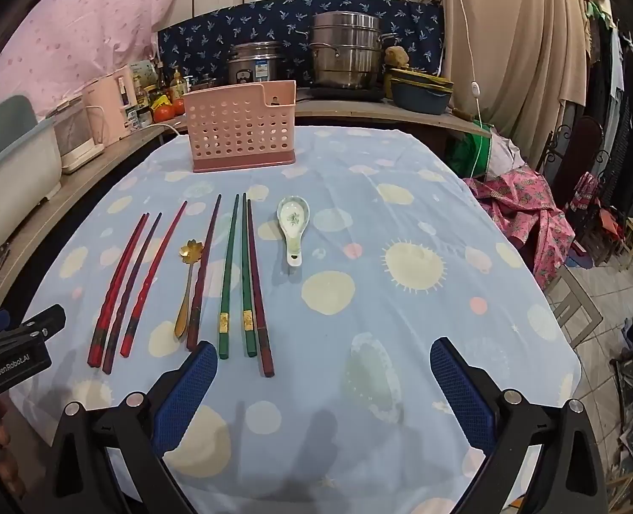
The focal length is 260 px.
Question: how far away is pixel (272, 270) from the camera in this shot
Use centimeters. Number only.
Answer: 24.9

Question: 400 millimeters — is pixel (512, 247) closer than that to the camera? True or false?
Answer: True

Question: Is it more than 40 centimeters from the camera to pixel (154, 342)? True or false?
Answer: False

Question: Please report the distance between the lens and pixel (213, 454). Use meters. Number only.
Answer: 0.126

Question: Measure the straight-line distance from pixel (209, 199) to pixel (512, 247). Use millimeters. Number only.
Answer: 429

